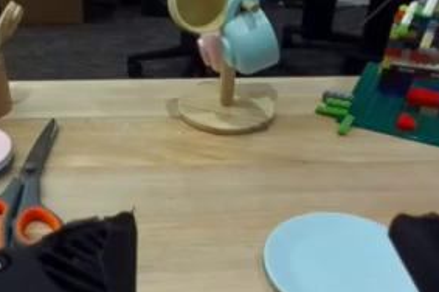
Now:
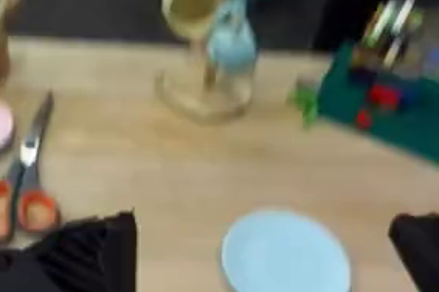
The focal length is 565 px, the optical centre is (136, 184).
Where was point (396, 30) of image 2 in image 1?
[427, 14]
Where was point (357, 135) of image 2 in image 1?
[402, 139]
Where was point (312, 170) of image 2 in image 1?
[357, 172]
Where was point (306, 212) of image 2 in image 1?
[358, 213]
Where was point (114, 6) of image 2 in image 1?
hidden
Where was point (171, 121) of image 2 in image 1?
[189, 138]
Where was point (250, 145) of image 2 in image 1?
[281, 153]
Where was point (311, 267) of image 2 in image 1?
[376, 269]
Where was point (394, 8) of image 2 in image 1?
[420, 2]
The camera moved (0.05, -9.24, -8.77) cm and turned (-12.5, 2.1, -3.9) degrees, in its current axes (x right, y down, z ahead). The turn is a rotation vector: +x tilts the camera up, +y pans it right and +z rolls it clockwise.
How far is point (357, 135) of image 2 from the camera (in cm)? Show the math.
Same point in image 1: (402, 139)
Lens distortion: small
Without the rotation = (402, 139) rotated by (12.5, -2.1, 3.9) degrees = (393, 31)
Parallax in y = 31 − 135 = -104 px
Pixels from centre = 31 − 184 = -153 px
Depth = (focal length × move down − pixels from centre × move ahead) / parallax = (565 × (-9.24) − (-153) × (-8.77)) / (-104) = (-5220.6 − 1341.81) / (-104) = -6562.41 / (-104) = 63.1 cm
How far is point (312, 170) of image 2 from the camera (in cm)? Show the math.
Same point in image 1: (357, 172)
Lens distortion: small
Without the rotation = (357, 172) rotated by (12.5, -2.1, 3.9) degrees = (343, 62)
Parallax in y = 62 − 170 = -108 px
Pixels from centre = 62 − 184 = -122 px
Depth = (focal length × move down − pixels from centre × move ahead) / parallax = (565 × (-9.24) − (-122) × (-8.77)) / (-108) = (-5220.6 − 1069.94) / (-108) = -6290.54 / (-108) = 58.2 cm
